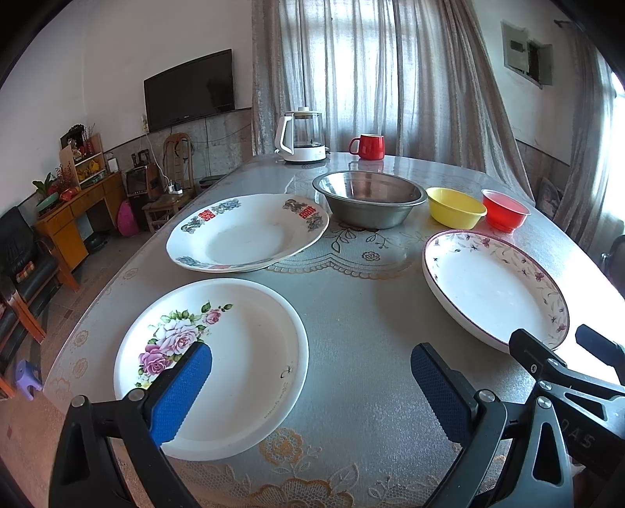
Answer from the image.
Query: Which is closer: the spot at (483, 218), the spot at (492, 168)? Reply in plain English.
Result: Between the spot at (483, 218) and the spot at (492, 168), the one more in the foreground is the spot at (483, 218).
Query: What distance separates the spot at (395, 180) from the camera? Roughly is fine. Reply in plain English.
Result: From the lens, the spot at (395, 180) is about 37 centimeters away.
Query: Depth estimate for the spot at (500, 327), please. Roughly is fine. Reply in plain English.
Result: In camera coordinates, the spot at (500, 327) has a depth of 17 centimeters.
